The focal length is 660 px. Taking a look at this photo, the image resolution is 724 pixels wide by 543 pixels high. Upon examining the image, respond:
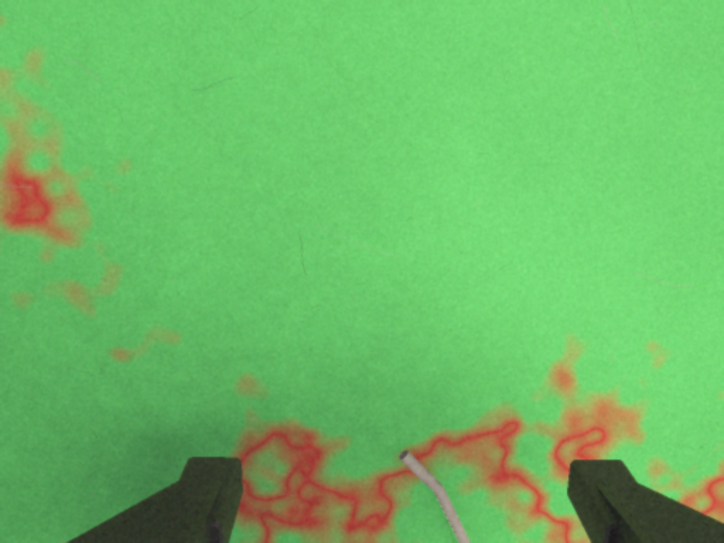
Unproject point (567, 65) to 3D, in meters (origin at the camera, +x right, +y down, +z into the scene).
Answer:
(0.046, -0.046, 0.149)

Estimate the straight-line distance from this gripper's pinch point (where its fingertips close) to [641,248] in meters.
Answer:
0.08

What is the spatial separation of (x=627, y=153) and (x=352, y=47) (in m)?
0.07

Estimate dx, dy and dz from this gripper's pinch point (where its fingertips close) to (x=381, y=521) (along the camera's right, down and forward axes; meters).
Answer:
(-0.003, 0.028, 0.052)

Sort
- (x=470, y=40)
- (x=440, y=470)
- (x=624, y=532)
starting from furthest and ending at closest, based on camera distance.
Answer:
(x=440, y=470), (x=470, y=40), (x=624, y=532)

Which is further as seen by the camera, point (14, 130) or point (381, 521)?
point (381, 521)

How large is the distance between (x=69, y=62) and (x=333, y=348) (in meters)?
0.09

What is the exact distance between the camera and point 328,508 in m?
0.18

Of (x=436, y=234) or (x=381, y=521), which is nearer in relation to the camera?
(x=436, y=234)

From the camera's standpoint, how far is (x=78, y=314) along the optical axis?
0.16 metres

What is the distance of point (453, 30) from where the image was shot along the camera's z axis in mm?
145

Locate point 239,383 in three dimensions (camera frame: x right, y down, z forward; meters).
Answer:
(-0.031, 0.029, 0.168)

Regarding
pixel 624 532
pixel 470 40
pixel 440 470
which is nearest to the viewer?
pixel 624 532

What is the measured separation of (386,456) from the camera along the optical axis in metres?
0.18

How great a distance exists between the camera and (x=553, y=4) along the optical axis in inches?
5.69

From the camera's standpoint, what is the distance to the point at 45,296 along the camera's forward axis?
15.8cm

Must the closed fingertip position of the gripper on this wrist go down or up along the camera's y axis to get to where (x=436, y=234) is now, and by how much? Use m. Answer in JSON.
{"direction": "up", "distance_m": 0.050}

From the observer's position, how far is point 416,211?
157 mm

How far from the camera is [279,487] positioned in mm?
178

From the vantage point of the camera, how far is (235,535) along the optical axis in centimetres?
18.2

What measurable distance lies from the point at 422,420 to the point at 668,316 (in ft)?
0.23

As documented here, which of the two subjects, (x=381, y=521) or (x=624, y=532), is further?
(x=381, y=521)

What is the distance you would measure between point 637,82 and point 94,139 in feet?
0.40

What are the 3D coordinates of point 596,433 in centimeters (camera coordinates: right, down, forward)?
(6.3, 4.4, 17.8)

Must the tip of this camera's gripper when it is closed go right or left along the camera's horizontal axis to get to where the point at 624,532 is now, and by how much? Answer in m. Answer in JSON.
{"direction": "right", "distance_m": 0.034}

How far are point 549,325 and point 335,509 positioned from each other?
76mm
